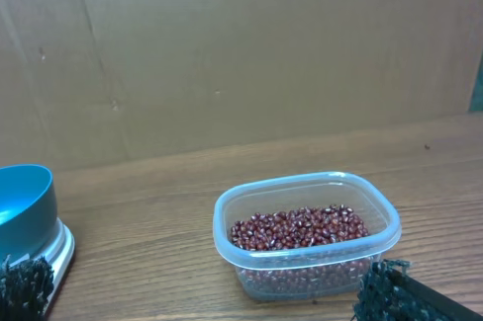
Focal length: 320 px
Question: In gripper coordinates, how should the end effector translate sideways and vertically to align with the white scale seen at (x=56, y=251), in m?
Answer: left 0.177m and down 0.177m

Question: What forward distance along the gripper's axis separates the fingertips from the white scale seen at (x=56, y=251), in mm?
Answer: 218mm

